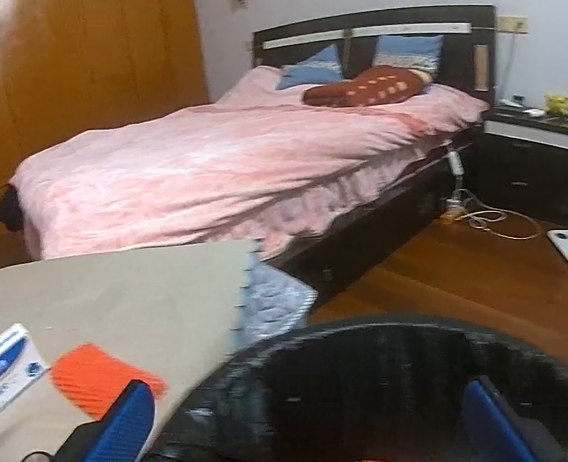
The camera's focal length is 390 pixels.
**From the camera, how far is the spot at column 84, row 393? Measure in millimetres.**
299

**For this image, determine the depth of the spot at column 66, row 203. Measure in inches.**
32.4

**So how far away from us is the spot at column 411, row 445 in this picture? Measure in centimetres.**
30.7

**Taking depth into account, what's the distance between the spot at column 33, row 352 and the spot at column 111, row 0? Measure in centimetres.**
360.6

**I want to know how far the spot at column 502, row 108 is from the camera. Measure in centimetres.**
164.3

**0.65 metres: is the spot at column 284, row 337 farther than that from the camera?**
nope

